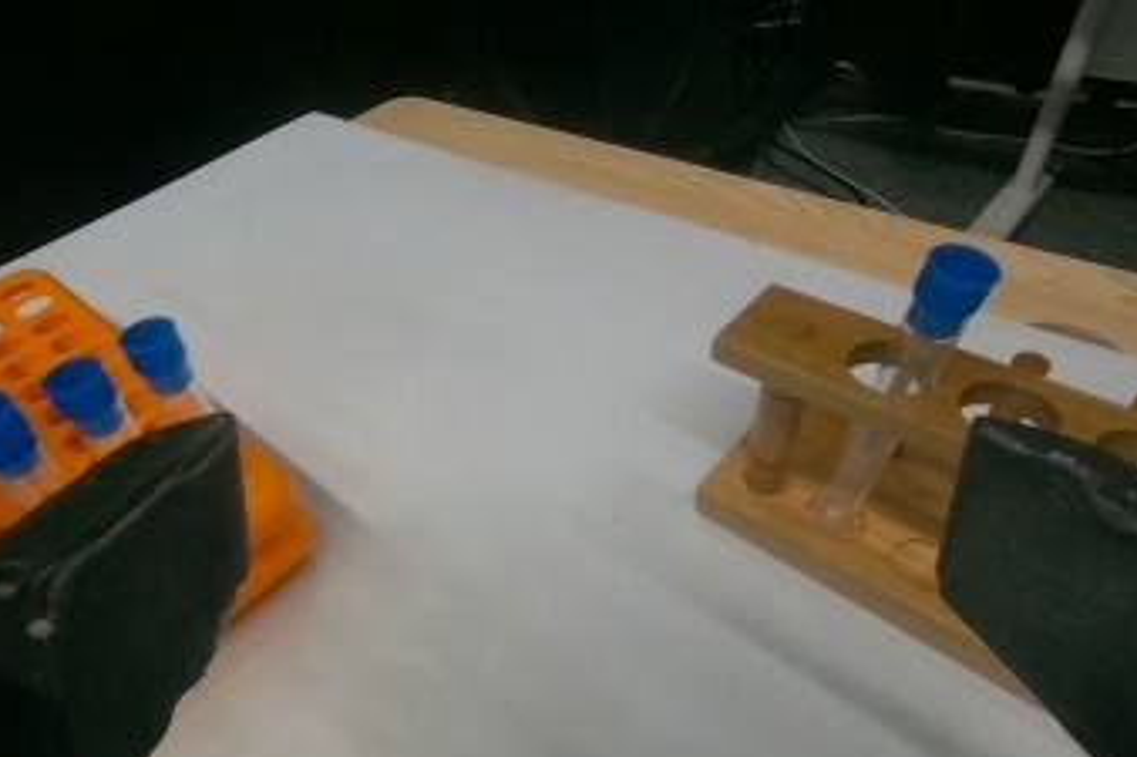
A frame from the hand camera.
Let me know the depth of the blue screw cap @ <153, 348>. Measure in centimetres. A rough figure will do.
20

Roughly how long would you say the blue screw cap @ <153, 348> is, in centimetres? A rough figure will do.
2

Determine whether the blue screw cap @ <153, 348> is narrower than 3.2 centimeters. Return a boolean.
true

